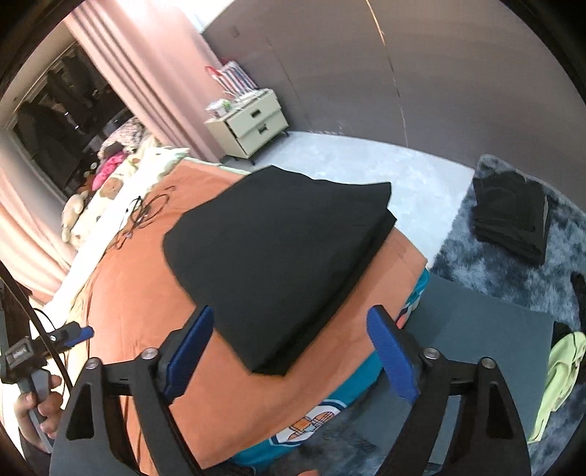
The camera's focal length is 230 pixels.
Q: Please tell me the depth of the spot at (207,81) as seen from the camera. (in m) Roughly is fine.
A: I'd say 1.40 meters.
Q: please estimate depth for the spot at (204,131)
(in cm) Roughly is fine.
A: The spot at (204,131) sits about 158 centimeters away.
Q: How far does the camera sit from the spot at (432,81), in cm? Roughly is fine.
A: Maybe 80 centimeters.
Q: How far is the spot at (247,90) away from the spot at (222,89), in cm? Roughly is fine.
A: Best guess: 22 centimeters.
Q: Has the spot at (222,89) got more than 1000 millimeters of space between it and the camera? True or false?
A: true
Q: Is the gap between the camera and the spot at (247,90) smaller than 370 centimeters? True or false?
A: true
